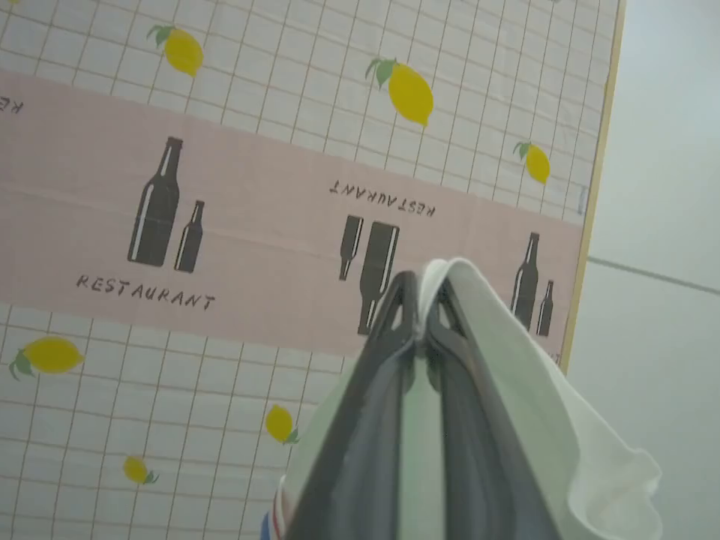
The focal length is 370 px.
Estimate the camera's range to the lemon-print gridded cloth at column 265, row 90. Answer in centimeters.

50 cm

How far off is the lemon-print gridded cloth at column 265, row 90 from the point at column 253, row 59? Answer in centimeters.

4 cm

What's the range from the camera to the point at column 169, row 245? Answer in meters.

0.49 m

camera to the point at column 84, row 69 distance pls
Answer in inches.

18 in

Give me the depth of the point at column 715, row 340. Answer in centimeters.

82 cm

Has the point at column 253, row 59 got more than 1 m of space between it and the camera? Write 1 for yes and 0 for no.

0

